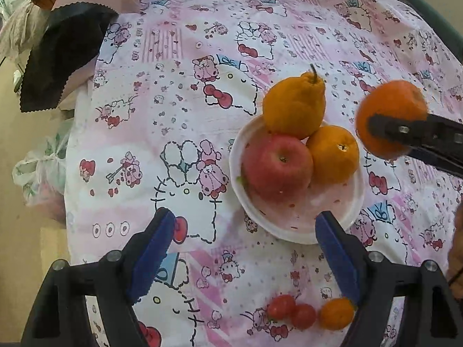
[request] Quick check: width of the red apple at pixel (276, 167)?
a: 129 mm b: 84 mm
[reply] b
[request] Which of these two is further from the camera: the patterned bedspread at pixel (186, 70), the white plate at pixel (290, 222)?
a: the patterned bedspread b: the white plate
[reply] a
[request] Say how far the white plate at pixel (290, 222) is from the red apple at pixel (276, 167).
a: 348 mm b: 213 mm c: 80 mm d: 130 mm
[reply] c
